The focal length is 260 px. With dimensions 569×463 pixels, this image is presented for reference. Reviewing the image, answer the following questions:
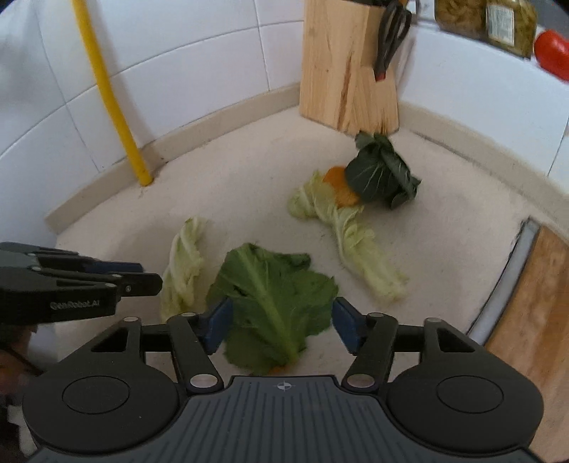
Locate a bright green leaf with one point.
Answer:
(273, 302)

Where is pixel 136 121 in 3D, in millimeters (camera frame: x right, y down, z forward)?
(-218, -176, 322)

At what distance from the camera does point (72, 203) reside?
0.310 m

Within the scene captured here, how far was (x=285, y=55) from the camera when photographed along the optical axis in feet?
1.283

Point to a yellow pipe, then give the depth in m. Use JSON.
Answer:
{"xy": [110, 96], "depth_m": 0.262}

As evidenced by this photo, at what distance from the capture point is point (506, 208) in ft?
0.749

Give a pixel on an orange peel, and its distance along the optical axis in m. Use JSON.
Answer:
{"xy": [339, 187], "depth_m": 0.235}

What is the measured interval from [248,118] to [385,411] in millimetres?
455

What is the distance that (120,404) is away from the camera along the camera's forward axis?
1.63 inches

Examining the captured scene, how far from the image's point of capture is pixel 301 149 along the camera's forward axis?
34.3 cm

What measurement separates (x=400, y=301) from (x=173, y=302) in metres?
0.182

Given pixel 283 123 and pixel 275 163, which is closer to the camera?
pixel 275 163

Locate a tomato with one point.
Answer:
(551, 54)

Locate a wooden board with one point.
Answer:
(533, 307)

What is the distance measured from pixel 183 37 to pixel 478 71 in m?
0.405

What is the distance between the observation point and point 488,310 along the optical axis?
0.161m

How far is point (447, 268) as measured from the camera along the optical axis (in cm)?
19.8

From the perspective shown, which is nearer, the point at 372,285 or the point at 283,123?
the point at 372,285

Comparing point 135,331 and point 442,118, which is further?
point 442,118

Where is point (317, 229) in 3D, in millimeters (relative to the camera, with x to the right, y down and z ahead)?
(31, -10, 245)

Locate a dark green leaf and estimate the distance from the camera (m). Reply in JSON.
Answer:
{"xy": [381, 175], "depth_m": 0.224}

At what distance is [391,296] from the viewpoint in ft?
0.606

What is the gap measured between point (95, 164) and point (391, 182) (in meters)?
0.397
